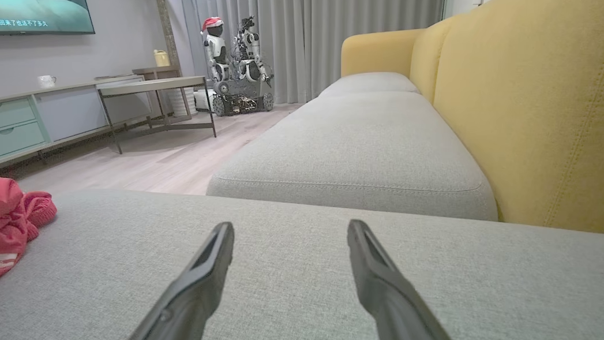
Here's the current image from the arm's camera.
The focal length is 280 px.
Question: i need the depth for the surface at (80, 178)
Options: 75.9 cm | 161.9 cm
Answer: 161.9 cm

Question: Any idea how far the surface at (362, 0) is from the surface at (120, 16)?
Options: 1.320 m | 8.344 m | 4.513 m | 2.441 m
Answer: 2.441 m

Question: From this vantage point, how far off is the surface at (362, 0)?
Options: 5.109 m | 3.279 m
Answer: 3.279 m

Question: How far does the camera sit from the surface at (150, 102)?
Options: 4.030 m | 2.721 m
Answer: 2.721 m

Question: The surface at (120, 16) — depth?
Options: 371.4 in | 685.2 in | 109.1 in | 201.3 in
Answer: 109.1 in

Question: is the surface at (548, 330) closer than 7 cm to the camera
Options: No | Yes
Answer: No

